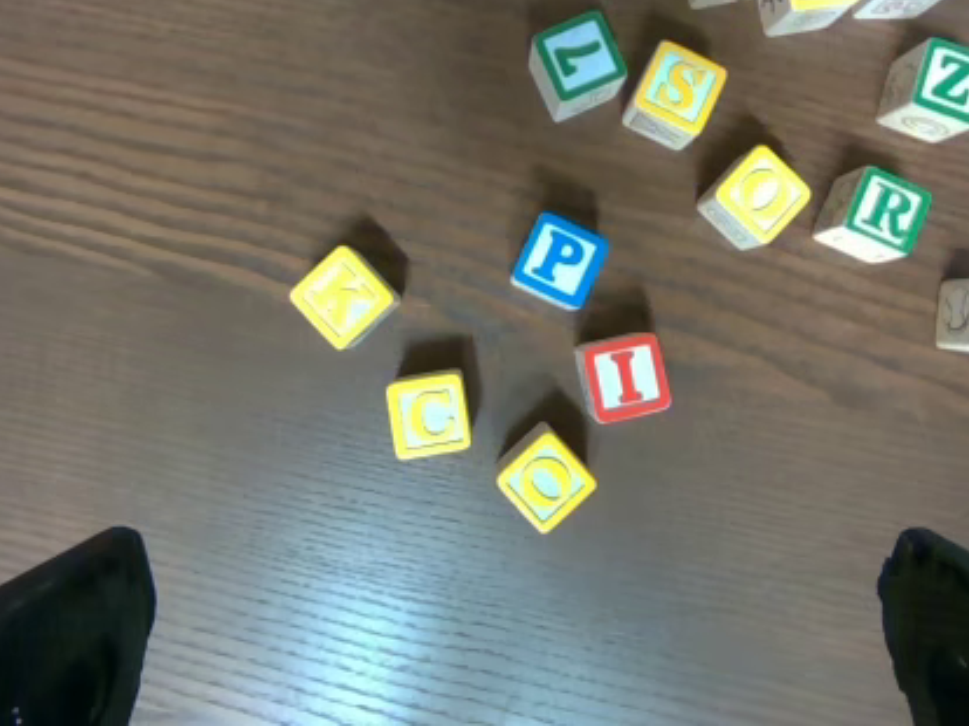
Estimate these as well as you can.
Vertical direction in the photo, the yellow block near (x=424, y=399) to the blue block near (x=565, y=254): up.
From the camera's view, the blue block near (x=565, y=254) is located, with respect to the hand, on the right.
From the camera's view, the hand is located, with respect to the yellow block near (x=424, y=399), on the right.
